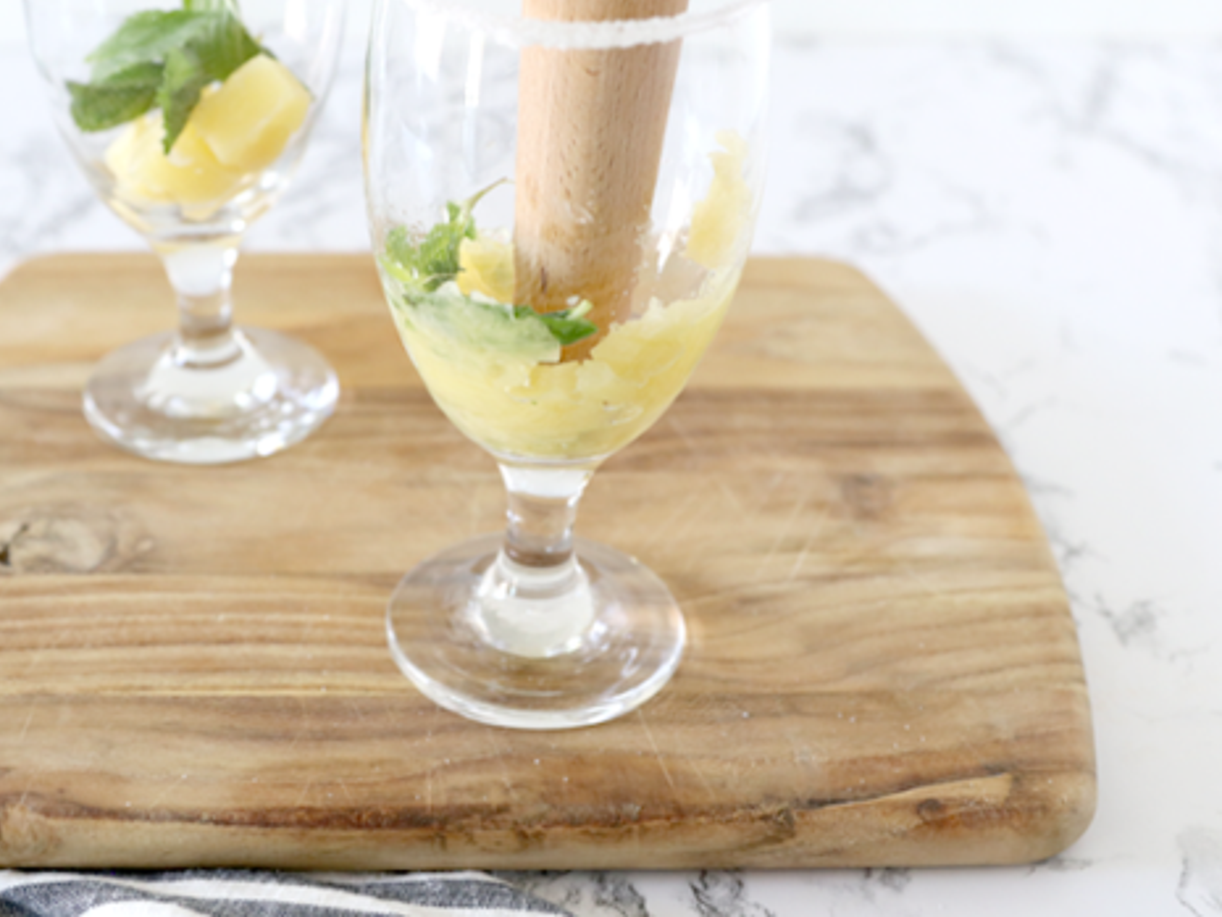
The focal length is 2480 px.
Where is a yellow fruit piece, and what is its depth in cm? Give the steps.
Pixel: (172, 169)
Endpoints: (111, 145), (240, 190)
Span in the image = √((240 - 111)² + (190 - 145)²) = 137 px
Physical span ≈ 3.2 cm
Distance from the camera = focal length × physical span / span in the image = 2480 × 3.2 / 137 = 57.9 cm
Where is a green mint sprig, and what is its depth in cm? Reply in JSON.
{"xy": [169, 45], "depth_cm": 57.1}
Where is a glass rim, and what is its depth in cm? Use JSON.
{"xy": [571, 30], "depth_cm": 44.8}
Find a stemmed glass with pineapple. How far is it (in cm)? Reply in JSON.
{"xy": [532, 316], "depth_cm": 47.0}
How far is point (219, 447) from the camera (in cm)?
61.1
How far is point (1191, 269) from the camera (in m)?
0.739
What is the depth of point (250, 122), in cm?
58.2
